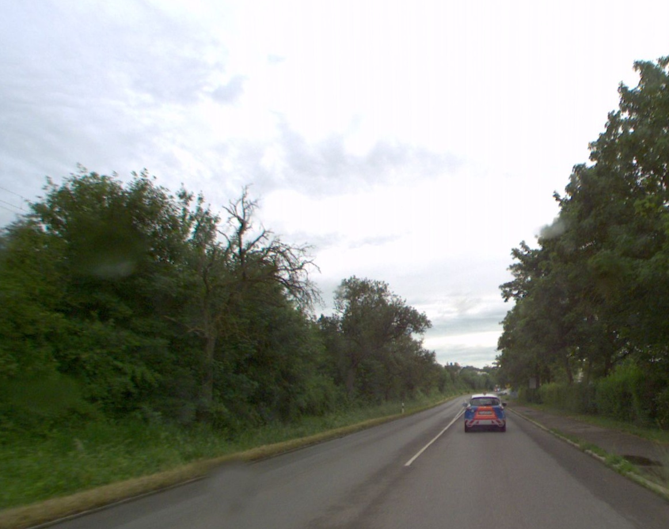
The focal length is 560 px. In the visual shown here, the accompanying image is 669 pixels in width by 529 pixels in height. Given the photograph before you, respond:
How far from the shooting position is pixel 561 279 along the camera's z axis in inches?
779

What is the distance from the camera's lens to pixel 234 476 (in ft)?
39.5

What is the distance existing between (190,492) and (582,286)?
51.3ft

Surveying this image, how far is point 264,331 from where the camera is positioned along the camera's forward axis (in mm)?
25275

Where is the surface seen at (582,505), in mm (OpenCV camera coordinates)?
(3210, 3050, 6433)

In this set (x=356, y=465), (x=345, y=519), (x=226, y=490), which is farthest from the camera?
(x=356, y=465)

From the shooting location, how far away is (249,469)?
1320cm

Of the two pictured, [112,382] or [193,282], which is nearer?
[112,382]

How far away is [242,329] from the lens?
23.5m

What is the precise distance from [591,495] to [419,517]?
8.84 ft

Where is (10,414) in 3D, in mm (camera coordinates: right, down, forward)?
(-7438, 3668, 15150)

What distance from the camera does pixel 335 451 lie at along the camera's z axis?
52.9 feet

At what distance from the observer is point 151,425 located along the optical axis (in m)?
18.0

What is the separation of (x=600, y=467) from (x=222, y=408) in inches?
592

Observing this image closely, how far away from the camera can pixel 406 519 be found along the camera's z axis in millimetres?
6342

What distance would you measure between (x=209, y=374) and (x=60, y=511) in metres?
13.6

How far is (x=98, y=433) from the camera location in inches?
615

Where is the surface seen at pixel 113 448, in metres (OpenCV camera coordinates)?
(-5.00, 4.29, 14.13)

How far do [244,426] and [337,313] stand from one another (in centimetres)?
2538

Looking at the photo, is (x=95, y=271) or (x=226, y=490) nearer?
(x=226, y=490)

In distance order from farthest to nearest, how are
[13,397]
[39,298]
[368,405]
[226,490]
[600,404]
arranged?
[368,405] → [600,404] → [39,298] → [13,397] → [226,490]

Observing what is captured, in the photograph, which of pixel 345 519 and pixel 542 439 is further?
pixel 542 439

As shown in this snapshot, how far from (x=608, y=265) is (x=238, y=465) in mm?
11100
